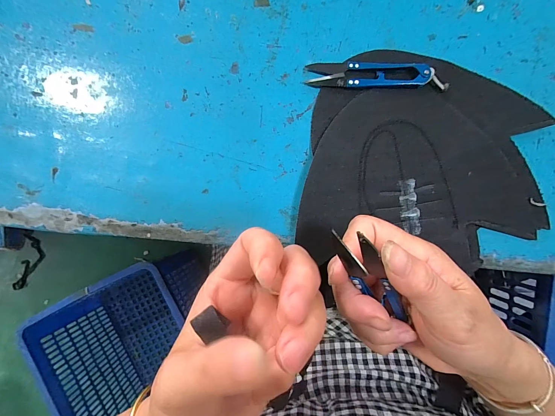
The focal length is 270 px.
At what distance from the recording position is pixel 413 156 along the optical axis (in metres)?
0.241

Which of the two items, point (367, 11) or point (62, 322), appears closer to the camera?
point (367, 11)

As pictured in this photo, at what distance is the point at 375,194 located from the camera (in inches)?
9.49

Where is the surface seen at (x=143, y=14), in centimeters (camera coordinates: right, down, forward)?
(-12.7, -18.4, 25.8)

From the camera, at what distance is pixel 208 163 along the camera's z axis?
0.257 metres

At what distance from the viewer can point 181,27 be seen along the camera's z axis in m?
0.257

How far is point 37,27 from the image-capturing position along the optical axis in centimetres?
26.1

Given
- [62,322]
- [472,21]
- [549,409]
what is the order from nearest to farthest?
[549,409]
[472,21]
[62,322]

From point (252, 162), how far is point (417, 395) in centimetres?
25.5

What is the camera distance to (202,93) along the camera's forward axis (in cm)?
25.6

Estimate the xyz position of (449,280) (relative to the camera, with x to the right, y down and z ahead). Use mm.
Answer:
(96, 40, 152)

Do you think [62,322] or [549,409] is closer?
[549,409]

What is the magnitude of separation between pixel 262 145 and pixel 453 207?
0.586 ft

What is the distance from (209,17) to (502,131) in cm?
28.2

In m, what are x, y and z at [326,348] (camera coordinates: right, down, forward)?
(0.048, 0.138, 0.269)

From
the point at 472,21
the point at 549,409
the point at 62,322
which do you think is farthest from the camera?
the point at 62,322

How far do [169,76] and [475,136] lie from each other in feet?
0.921

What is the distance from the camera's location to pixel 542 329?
1.193 feet

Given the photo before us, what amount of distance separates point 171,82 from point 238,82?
64mm

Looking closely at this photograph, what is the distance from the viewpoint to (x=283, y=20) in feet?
0.835

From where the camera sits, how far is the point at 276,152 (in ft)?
0.832

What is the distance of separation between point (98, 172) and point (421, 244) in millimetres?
278

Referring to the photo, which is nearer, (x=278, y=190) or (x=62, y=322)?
(x=278, y=190)
